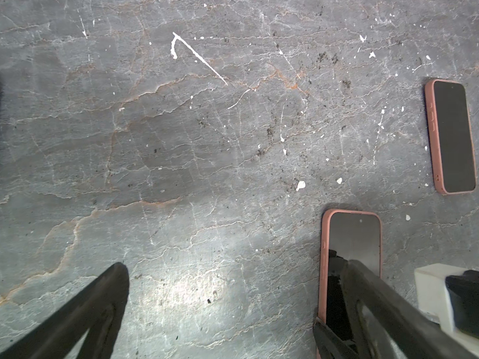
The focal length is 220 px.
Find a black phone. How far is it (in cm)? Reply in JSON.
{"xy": [446, 102], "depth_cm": 31.2}
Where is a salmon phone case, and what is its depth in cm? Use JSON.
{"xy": [429, 89], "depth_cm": 30.9}
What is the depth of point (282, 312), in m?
0.22
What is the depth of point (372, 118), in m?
0.28
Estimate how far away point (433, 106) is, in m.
0.30
